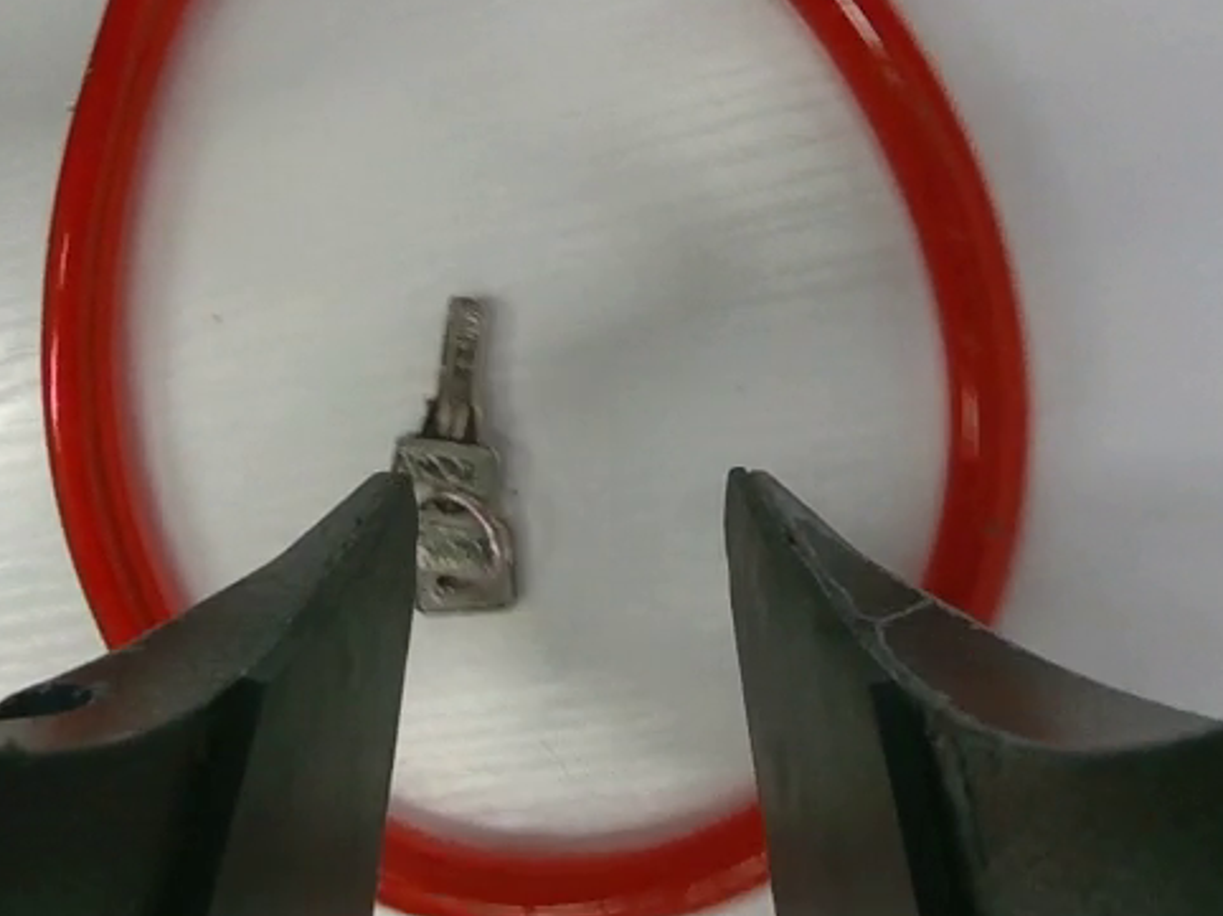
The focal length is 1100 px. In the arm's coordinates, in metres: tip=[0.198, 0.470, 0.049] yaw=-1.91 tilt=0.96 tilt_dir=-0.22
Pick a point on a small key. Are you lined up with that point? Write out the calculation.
Small key: pixel (442, 455)
Going straight down, the gripper lands at: (612, 481)
Gap right in the image ≈ -0.028 m
Gap up in the image ≈ 0.005 m
Image right, in the arm's axes = (cos(yaw), sin(yaw)) = (cos(-1.91), sin(-1.91)) = (-0.333, -0.943)
Image up, in the arm's axes = (-sin(yaw), cos(yaw)) = (0.943, -0.333)
Move = gap right × image right + gap up × image up = -0.028 × (-0.333, -0.943) + 0.005 × (0.943, -0.333) = (0.014, 0.025) m
Target = tip + move = (0.198, 0.470) + (0.014, 0.025) = (0.212, 0.495) m
Length of the move = √(0.014² + 0.025²) = 0.029 m
Lined up (within 0.02 m)? 0.029 ≥ 0.02, so no
